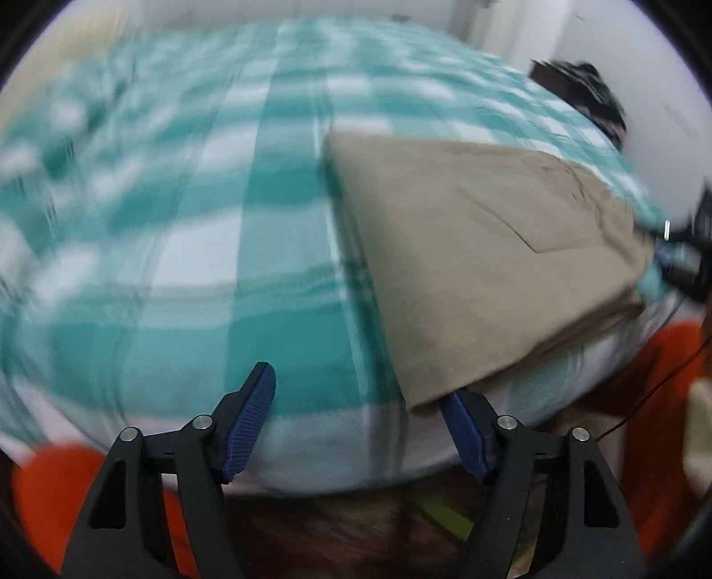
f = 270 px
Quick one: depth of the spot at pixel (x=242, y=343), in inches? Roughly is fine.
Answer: It's roughly 6in from the lens.
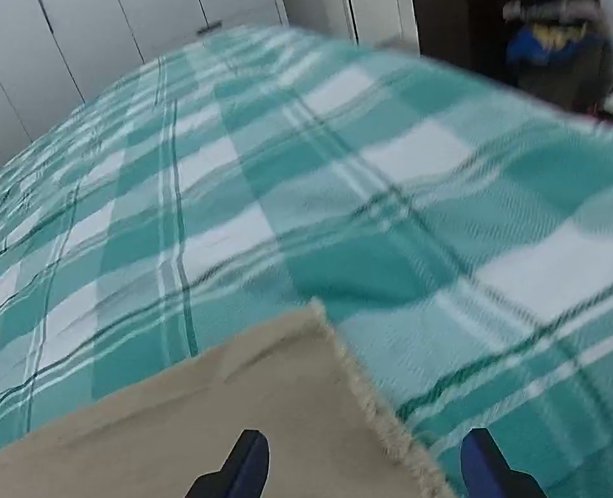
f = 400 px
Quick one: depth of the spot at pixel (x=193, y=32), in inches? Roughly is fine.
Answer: It's roughly 72in from the lens.
